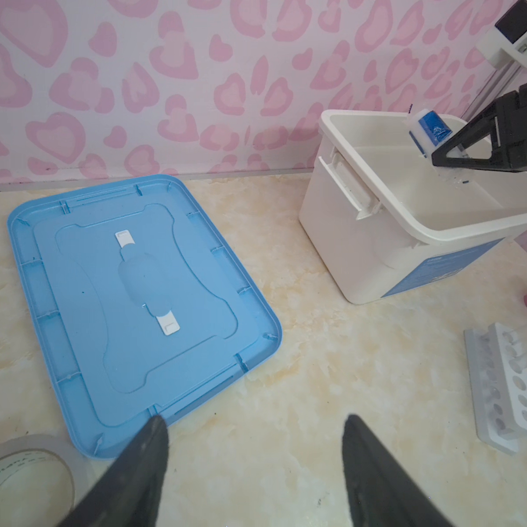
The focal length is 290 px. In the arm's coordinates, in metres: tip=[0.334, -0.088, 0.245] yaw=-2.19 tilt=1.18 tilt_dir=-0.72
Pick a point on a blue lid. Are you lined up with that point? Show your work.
Blue lid: pixel (156, 323)
Going straight down, the gripper lands at: (190, 498)
Gap right in the picture ≈ -0.061 m
Gap up in the picture ≈ 0.158 m
Picture right, in the arm's axes = (cos(yaw), sin(yaw)) = (cos(-2.19), sin(-2.19)) = (-0.580, -0.814)
Picture up, in the arm's axes = (-sin(yaw), cos(yaw)) = (0.814, -0.580)
Move = gap right * picture right + gap up * picture up = -0.061 * (-0.580, -0.814) + 0.158 * (0.814, -0.580) = (0.164, -0.042) m
New position = tip + move = (0.334, -0.088) + (0.164, -0.042) = (0.498, -0.130) m
Distance to move = sqrt(0.164^2 + (-0.042)^2) = 0.169 m
Lined up (within 0.02 m)? 0.169 >= 0.02, so no
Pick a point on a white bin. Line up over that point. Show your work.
White bin: pixel (396, 227)
Going straight down, the gripper lands at: (190, 498)
Gap right in the picture ≈ 0.187 m
Gap up in the picture ≈ 0.215 m
Picture right, in the arm's axes = (cos(yaw), sin(yaw)) = (cos(-2.19), sin(-2.19)) = (-0.580, -0.814)
Picture up, in the arm's axes = (-sin(yaw), cos(yaw)) = (0.814, -0.580)
Move = gap right * picture right + gap up * picture up = 0.187 * (-0.580, -0.814) + 0.215 * (0.814, -0.580) = (0.067, -0.277) m
New position = tip + move = (0.334, -0.088) + (0.067, -0.277) = (0.401, -0.365) m
Distance to move = sqrt(0.067^2 + (-0.277)^2) = 0.285 m
Already lined up (within 0.02 m)? 0.285 >= 0.02, so no
